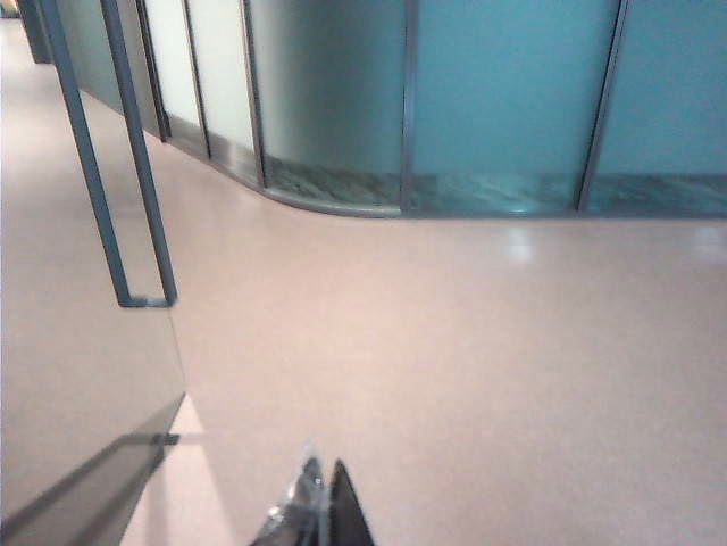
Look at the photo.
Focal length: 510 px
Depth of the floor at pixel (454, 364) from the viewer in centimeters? 159 centimeters
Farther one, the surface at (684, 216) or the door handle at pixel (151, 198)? the surface at (684, 216)
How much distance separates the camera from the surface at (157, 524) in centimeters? 110 centimeters
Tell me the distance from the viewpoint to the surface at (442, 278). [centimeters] 207 centimeters
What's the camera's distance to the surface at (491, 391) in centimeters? 148 centimeters
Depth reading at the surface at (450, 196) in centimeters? 262 centimeters
